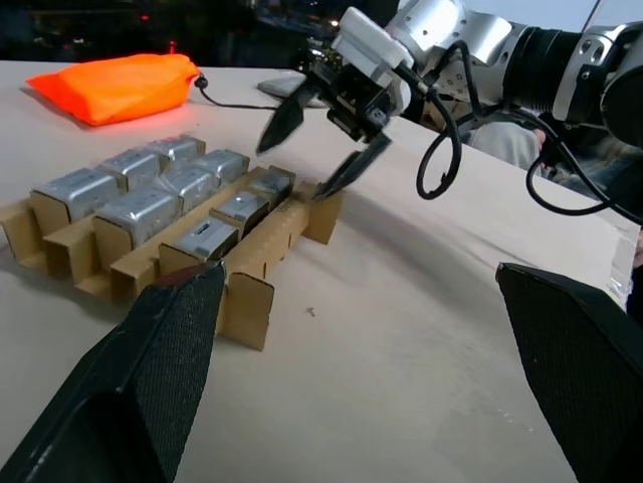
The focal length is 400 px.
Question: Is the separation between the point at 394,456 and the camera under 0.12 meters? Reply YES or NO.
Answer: NO

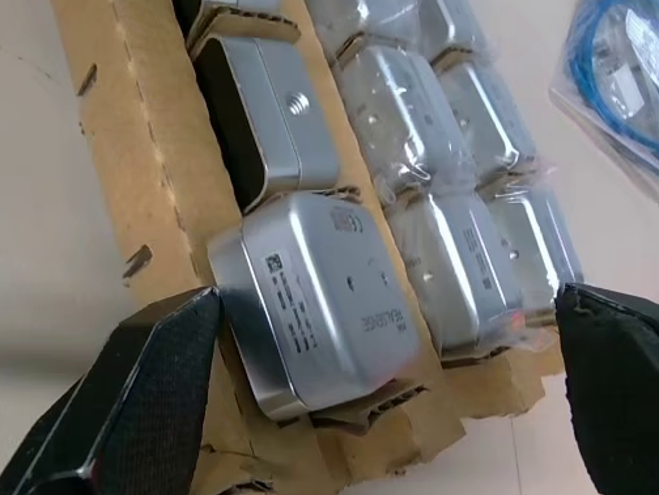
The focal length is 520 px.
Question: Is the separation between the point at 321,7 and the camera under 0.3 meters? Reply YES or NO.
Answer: YES

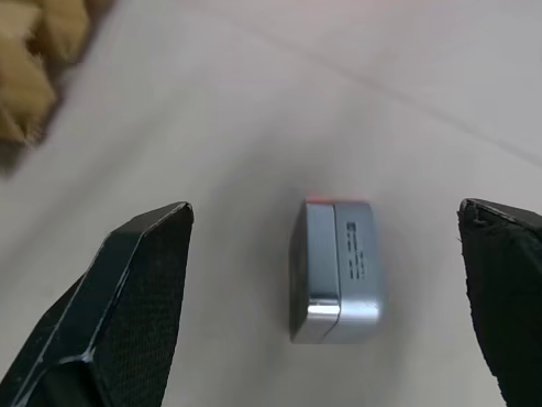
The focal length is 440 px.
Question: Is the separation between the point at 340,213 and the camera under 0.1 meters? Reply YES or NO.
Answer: NO

